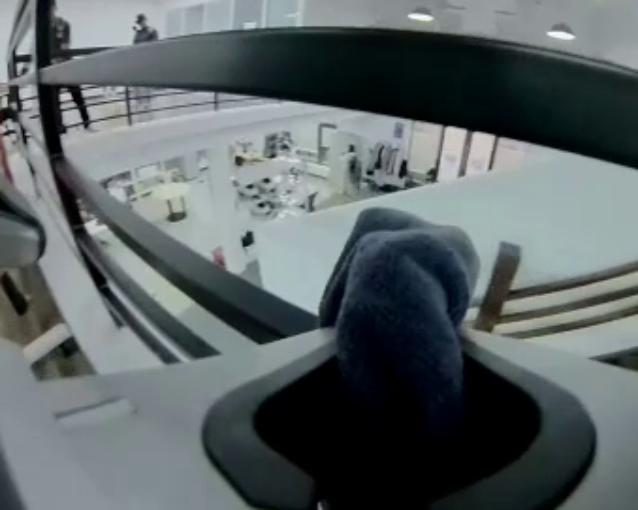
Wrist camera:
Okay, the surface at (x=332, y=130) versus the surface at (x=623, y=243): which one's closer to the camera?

The surface at (x=623, y=243)

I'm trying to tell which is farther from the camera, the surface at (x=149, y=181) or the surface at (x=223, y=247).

The surface at (x=149, y=181)

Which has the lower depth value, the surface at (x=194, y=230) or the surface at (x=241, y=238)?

The surface at (x=241, y=238)

